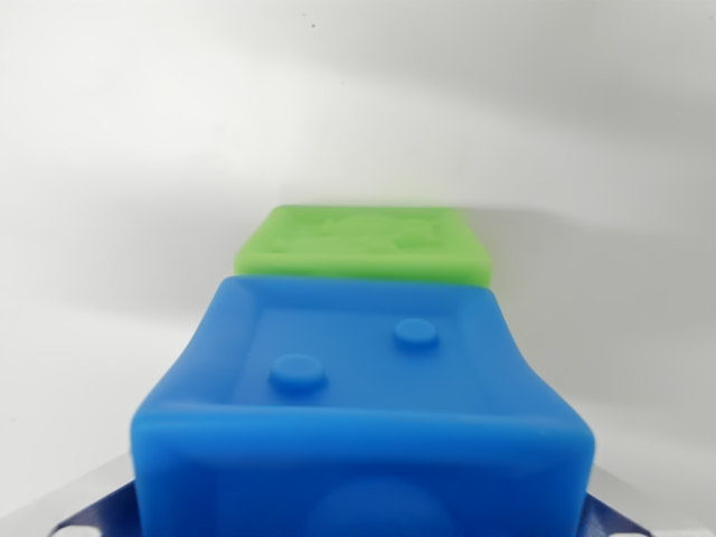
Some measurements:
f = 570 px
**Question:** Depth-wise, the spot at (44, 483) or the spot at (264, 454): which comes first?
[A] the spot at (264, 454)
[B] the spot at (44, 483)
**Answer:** [A] the spot at (264, 454)

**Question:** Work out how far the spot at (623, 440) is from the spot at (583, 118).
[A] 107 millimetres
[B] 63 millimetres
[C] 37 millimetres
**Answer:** [A] 107 millimetres

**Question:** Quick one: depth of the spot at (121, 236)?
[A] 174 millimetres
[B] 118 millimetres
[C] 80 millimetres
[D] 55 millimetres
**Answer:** [A] 174 millimetres

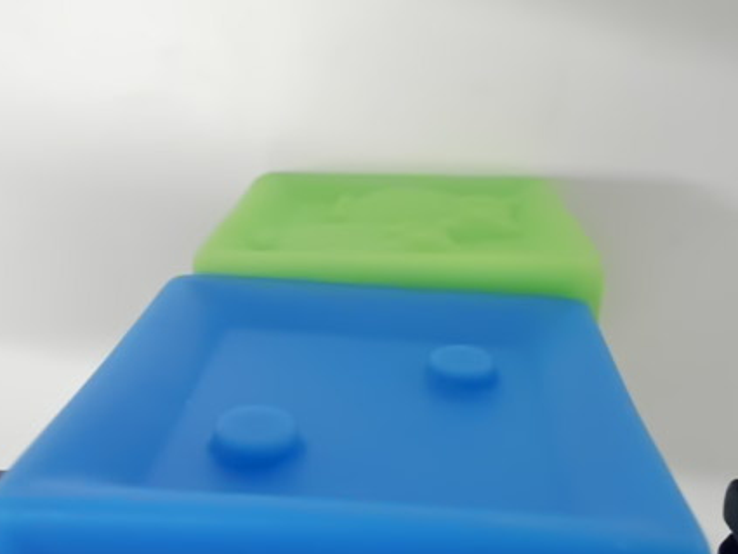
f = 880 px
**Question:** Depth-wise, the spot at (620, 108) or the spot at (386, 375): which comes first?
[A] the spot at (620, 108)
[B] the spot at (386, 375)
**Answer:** [B] the spot at (386, 375)

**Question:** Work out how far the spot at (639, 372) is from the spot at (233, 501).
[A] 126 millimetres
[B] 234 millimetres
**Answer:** [A] 126 millimetres

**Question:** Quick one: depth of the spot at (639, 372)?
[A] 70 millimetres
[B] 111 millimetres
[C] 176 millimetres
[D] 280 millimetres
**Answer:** [C] 176 millimetres

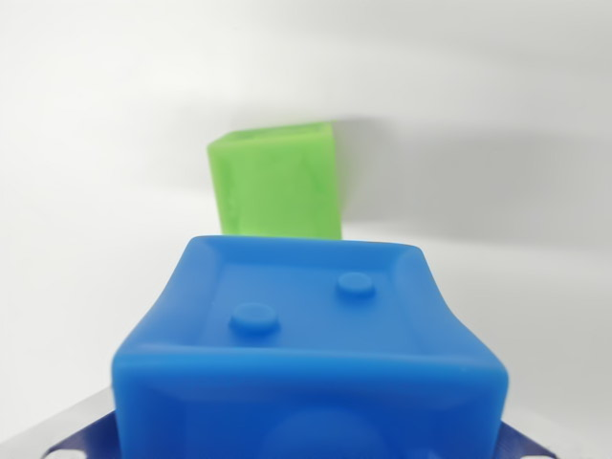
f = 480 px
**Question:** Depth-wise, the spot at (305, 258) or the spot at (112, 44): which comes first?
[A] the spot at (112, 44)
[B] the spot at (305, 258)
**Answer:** [B] the spot at (305, 258)

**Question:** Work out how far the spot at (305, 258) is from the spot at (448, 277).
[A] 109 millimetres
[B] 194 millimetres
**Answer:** [B] 194 millimetres

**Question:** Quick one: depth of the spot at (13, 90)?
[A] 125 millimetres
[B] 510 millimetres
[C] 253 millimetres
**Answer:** [C] 253 millimetres

